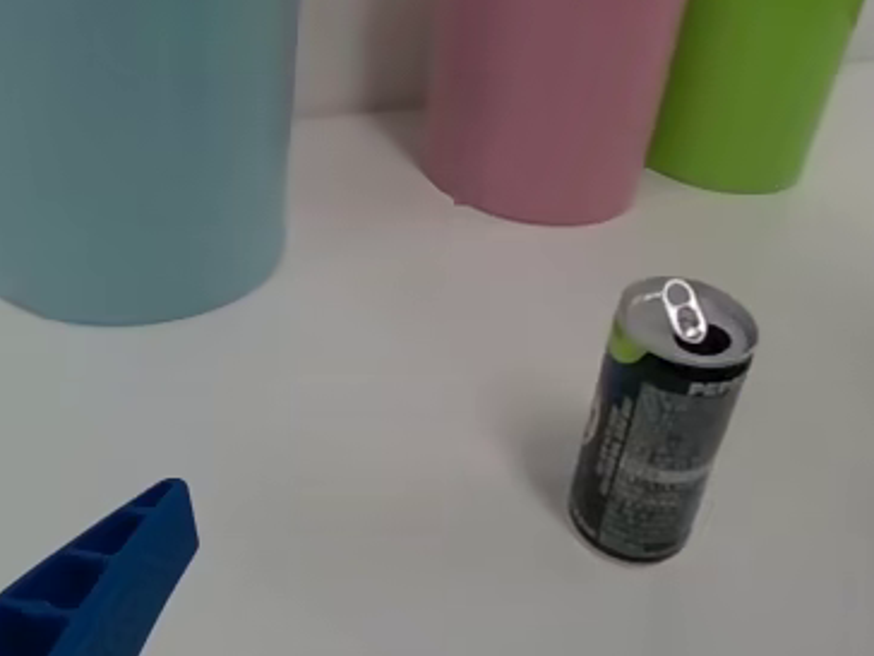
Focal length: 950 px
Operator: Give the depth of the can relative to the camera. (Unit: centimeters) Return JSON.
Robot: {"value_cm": 32.6}
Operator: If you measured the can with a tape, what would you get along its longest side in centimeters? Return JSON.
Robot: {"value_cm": 11.2}
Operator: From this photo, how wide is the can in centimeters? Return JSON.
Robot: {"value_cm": 4.9}
